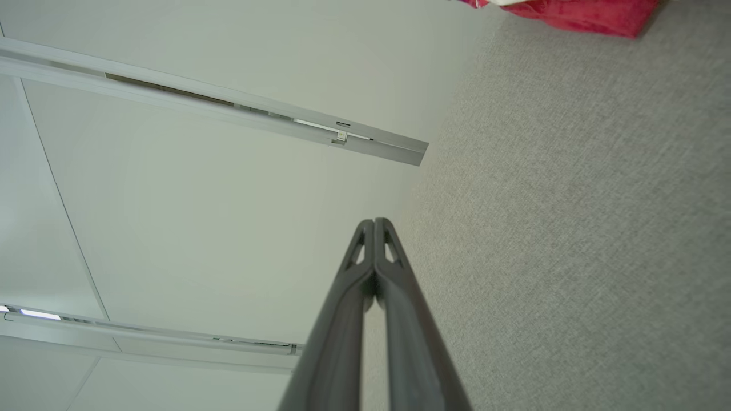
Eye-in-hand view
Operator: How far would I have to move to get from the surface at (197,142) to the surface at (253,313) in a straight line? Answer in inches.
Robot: 28.6
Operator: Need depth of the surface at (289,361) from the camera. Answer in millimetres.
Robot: 1246
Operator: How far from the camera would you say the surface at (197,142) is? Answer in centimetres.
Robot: 72.6
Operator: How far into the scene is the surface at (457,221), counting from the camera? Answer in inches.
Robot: 11.1
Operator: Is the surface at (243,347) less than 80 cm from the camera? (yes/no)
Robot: No
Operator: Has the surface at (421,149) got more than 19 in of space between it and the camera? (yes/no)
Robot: Yes
